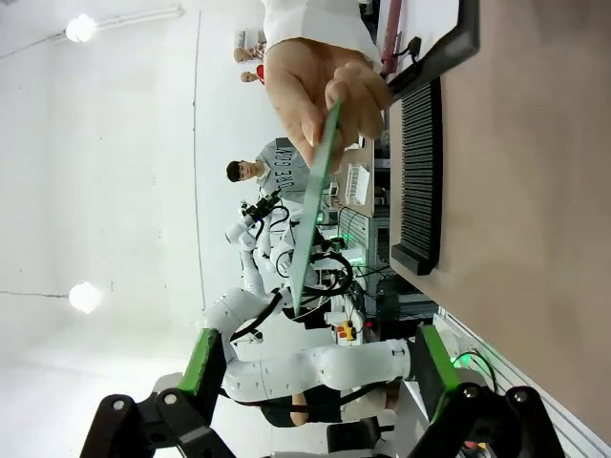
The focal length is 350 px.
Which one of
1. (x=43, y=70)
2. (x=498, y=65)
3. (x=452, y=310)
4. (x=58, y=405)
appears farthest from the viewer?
(x=43, y=70)

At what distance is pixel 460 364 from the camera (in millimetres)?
828

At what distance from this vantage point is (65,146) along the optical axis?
446.0 centimetres

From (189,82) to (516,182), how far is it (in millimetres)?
5279

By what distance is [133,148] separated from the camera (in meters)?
4.750

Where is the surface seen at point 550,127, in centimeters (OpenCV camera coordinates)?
(30.5, -13.6, 33.8)

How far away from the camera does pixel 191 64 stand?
4.625m

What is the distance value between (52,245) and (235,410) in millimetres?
4130

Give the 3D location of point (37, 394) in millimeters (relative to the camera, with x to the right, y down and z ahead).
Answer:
(-3474, 2044, 3076)

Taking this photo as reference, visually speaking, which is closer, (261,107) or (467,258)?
(467,258)

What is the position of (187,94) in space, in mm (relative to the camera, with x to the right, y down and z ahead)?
(-1835, -2164, 4737)

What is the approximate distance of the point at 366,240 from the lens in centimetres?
196.5

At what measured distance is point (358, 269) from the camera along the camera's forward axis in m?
1.966

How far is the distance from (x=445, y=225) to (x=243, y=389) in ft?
2.072

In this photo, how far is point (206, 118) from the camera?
488.9 cm

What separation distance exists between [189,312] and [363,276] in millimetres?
4376

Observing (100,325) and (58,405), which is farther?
(100,325)

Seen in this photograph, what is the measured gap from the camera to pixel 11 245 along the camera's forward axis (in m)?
3.906

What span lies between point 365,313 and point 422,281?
1311 mm

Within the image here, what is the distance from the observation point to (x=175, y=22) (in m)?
4.384

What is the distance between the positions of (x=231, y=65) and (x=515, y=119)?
5.197 meters

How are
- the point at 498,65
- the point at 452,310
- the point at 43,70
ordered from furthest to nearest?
1. the point at 43,70
2. the point at 452,310
3. the point at 498,65

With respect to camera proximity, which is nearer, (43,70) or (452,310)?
(452,310)
